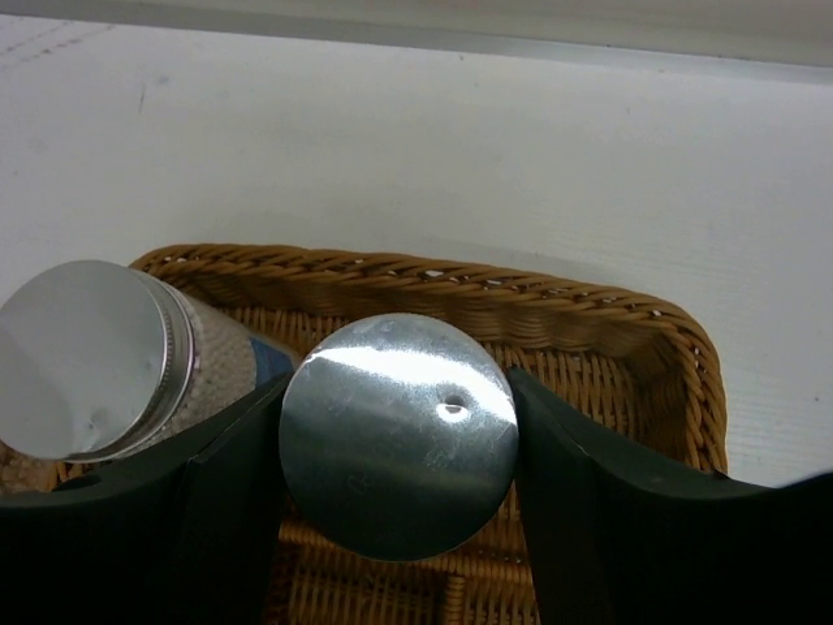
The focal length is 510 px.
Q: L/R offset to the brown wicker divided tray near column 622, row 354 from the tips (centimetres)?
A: right: 11.1 cm
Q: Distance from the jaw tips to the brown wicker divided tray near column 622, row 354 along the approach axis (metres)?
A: 0.073 m
